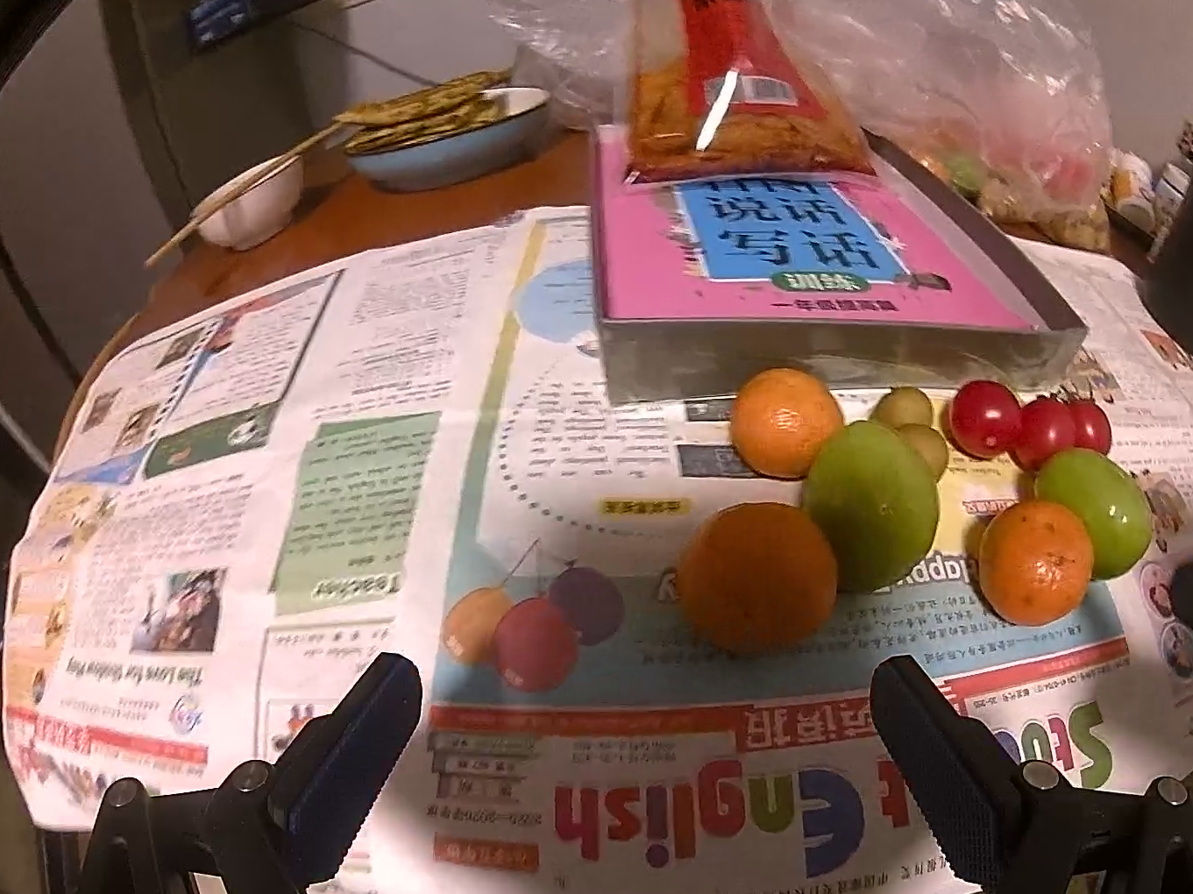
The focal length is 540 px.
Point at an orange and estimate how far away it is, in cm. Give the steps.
Location: (756, 575)
Edges: (676, 578), (836, 578)
Span in the image = 836 - 676 = 160 px
Physical span: about 4.2 cm
Distance from the camera = focal length * physical span / span in the image = 540 * 4.2 / 160 = 14.2 cm
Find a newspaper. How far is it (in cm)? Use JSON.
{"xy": [387, 448], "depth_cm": 19.8}
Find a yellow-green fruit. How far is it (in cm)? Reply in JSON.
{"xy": [926, 440], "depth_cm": 16.5}
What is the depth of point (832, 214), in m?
0.29
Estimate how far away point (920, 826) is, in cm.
11.7
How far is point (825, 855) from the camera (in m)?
0.12
